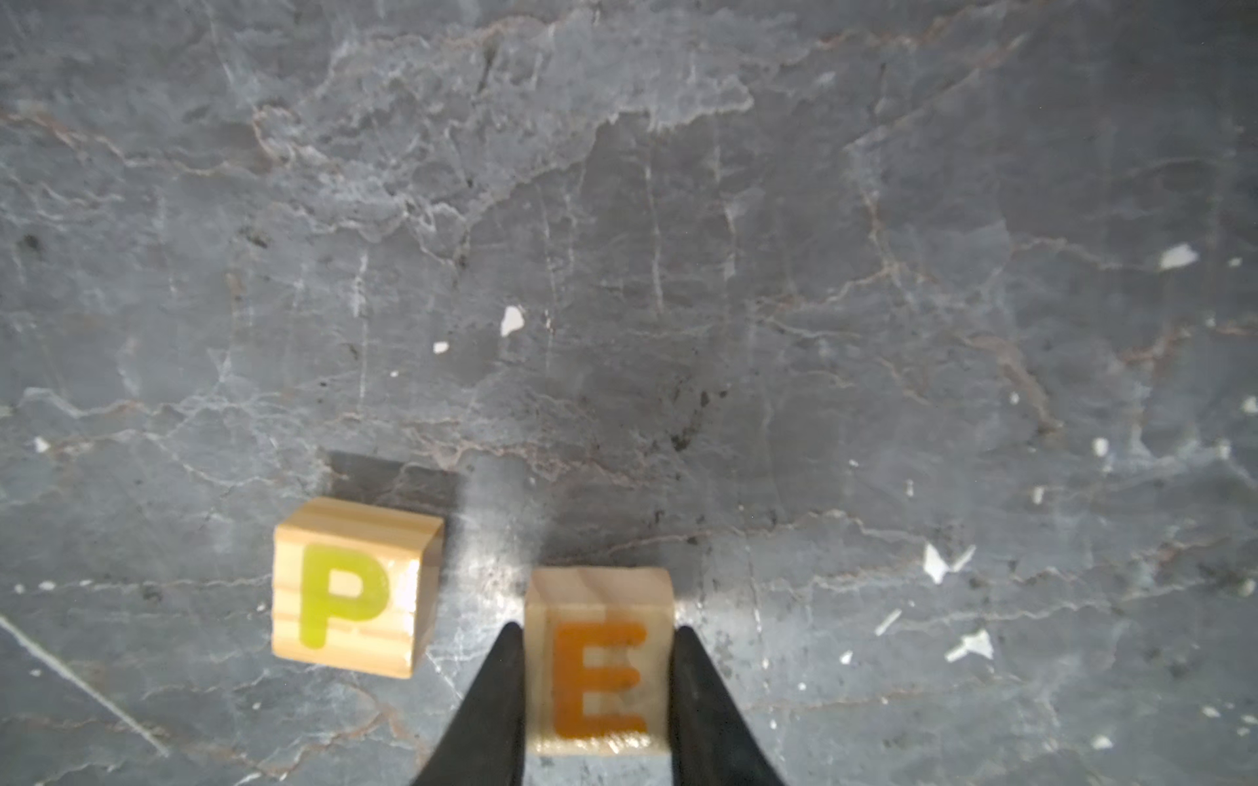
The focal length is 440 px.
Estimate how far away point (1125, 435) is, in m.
0.10
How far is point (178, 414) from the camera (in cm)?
9.8
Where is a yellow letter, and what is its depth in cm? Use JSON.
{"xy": [325, 558], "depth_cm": 8.9}
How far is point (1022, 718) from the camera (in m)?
0.11
